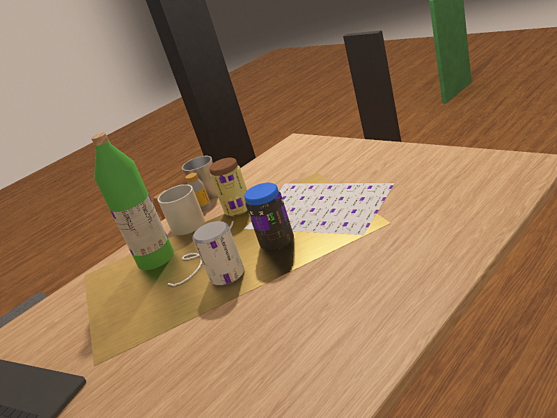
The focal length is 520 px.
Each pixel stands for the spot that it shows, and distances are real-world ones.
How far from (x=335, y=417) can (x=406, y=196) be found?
577 millimetres

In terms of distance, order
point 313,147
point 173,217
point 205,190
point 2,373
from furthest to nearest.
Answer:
point 313,147 → point 205,190 → point 173,217 → point 2,373

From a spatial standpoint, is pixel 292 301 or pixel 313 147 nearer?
pixel 292 301

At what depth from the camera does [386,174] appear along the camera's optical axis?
125.2 cm

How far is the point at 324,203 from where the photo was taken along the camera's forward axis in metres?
1.211

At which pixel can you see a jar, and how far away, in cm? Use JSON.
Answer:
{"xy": [229, 186], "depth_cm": 123.2}

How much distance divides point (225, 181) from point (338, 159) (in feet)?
1.120

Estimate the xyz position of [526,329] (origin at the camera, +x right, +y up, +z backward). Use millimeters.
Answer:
(882, -428, -1859)

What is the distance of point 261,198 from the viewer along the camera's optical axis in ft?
3.384

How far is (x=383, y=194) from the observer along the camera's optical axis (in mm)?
1170

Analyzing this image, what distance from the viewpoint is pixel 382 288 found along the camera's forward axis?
0.896 meters

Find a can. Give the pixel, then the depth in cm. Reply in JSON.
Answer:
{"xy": [218, 253], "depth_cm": 99.4}

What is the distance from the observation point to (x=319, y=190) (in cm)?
127.2

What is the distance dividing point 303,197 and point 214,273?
345mm

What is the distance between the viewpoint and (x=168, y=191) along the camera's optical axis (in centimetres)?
129.7

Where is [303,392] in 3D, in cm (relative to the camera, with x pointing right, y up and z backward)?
(3.6, -26.3, -74.8)

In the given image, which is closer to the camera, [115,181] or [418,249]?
[418,249]

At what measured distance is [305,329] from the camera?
862mm

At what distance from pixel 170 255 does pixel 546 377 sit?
1.282 m
